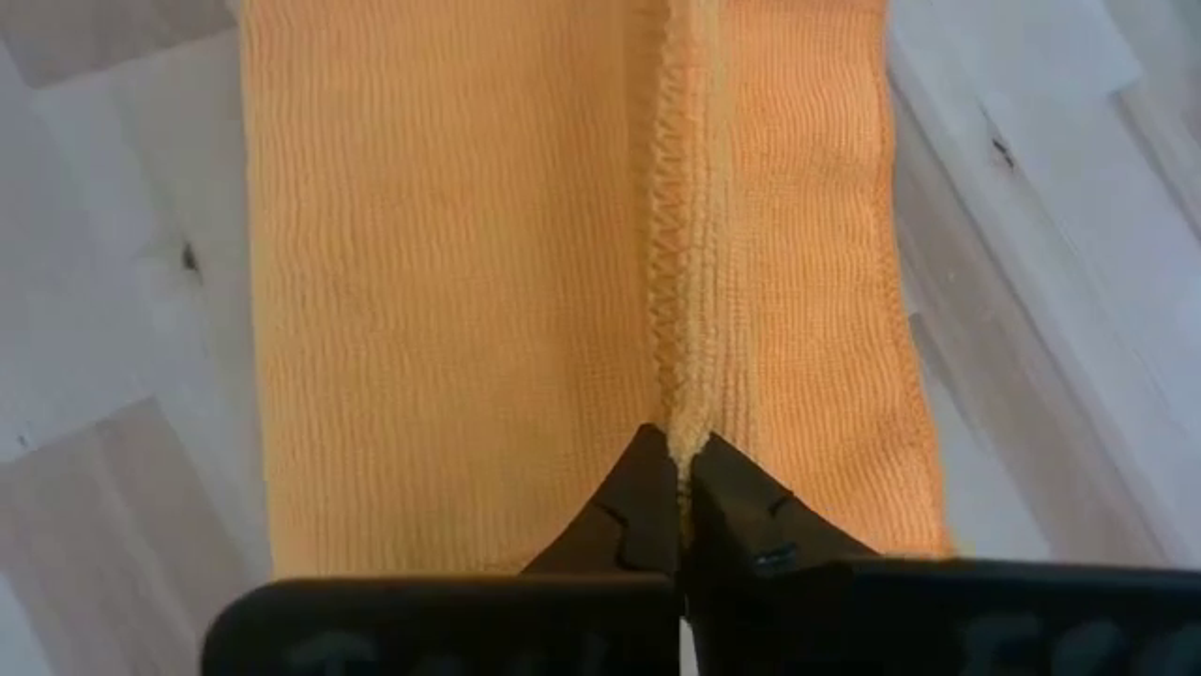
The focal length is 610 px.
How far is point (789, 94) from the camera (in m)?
0.17
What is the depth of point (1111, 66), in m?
0.21
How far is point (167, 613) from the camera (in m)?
0.13
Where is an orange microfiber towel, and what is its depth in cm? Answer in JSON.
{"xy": [573, 235], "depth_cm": 15.3}
